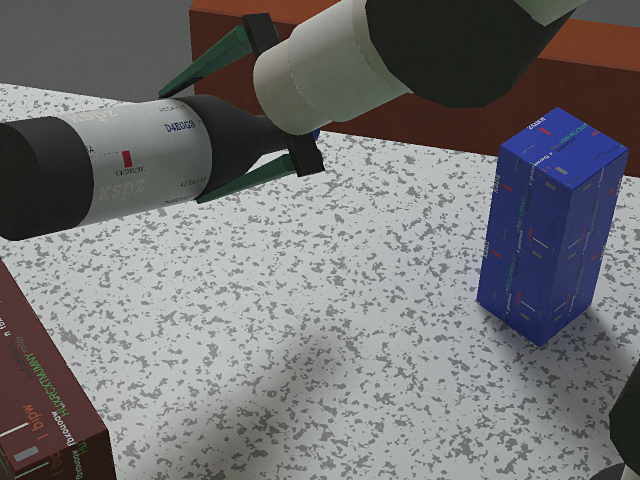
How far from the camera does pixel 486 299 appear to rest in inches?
42.33

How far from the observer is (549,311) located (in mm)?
1025

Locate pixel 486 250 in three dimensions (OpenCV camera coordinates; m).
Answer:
(0.138, 0.009, 1.042)

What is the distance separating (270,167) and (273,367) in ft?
0.825

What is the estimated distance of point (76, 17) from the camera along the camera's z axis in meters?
2.699

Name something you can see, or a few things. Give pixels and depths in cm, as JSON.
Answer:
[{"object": "bottle", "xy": [123, 161], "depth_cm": 82.8}]

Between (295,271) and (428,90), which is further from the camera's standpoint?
(295,271)

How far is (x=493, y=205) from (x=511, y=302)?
0.309ft

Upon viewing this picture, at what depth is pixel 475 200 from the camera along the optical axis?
118.3cm

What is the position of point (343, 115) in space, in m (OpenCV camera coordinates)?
(0.015, -0.079, 0.797)

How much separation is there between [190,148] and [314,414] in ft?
0.831

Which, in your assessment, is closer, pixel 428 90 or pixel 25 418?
pixel 25 418

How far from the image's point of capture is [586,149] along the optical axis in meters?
0.962

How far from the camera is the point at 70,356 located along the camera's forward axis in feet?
3.410

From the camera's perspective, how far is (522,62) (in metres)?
0.680

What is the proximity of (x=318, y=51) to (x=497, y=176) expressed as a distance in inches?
10.37

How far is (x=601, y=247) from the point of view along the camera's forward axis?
103.2cm

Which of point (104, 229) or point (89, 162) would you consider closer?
point (89, 162)
